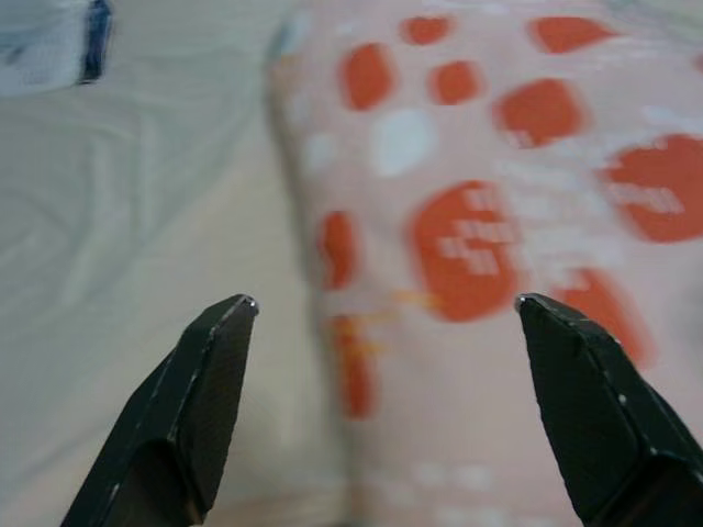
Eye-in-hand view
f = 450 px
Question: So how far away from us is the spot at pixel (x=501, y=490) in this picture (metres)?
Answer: approx. 0.221 m

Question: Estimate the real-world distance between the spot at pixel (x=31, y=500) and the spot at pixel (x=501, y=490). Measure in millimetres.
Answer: approx. 404 mm

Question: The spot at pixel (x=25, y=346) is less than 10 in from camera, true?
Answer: nope

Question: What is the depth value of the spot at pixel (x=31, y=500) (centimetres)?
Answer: approx. 39.0 cm

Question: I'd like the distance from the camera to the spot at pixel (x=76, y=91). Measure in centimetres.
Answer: approx. 69.3 cm

